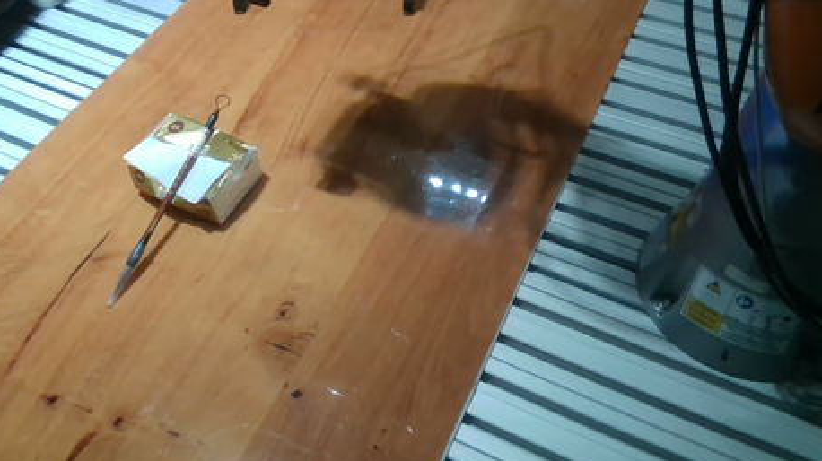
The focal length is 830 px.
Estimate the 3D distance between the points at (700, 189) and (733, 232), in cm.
4.9
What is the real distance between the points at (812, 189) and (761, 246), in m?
0.06
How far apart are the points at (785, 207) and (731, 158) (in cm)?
5.9
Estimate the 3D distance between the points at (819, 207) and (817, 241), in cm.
2.7
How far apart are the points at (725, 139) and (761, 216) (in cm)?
7.4
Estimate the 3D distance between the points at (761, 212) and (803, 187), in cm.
3.6
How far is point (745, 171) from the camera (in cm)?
67.5
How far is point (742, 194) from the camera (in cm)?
67.3
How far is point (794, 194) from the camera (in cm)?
65.2
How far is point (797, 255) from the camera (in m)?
0.66
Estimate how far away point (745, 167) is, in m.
0.68
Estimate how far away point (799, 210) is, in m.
0.65
